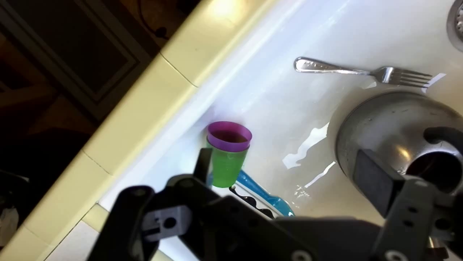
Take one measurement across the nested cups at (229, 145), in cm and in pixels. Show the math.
Actual size ~ 11.6 cm
Endpoints: (229, 121), (229, 186)
Apparent size = 186 - 121 = 65 px
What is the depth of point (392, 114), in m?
0.381
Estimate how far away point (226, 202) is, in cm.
9.6
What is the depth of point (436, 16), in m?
0.407
